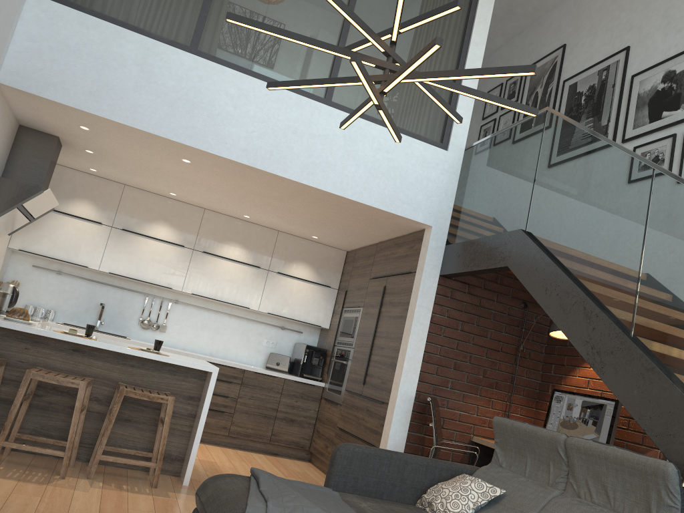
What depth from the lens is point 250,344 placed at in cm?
688

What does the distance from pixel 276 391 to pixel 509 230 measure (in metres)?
3.22

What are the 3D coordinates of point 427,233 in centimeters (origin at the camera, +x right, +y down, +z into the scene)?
(74, -20, 517)

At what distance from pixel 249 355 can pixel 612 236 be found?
4.53 m

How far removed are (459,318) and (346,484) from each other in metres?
2.21

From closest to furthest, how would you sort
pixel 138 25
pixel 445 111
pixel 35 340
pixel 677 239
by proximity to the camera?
pixel 445 111
pixel 677 239
pixel 35 340
pixel 138 25

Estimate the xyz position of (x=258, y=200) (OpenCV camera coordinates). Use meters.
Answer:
(-0.79, -0.53, 5.61)

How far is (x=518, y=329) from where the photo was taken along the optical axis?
5.32m

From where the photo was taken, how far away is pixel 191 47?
456cm

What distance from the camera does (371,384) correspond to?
538 centimetres

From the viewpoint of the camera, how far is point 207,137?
4516 millimetres

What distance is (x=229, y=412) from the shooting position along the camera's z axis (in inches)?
242

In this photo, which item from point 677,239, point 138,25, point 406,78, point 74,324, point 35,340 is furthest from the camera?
point 74,324

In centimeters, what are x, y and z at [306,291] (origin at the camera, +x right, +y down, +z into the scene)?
(-41, 40, 683)

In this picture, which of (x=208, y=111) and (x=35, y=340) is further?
(x=208, y=111)

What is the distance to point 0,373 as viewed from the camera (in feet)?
13.2

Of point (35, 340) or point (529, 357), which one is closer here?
point (35, 340)

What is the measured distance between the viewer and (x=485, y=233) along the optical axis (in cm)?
467

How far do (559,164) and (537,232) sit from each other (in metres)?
0.48

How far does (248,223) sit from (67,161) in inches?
76.2

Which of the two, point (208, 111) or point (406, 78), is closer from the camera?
point (406, 78)

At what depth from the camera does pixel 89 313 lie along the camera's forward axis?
6316 millimetres

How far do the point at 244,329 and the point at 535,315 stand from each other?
10.7 ft
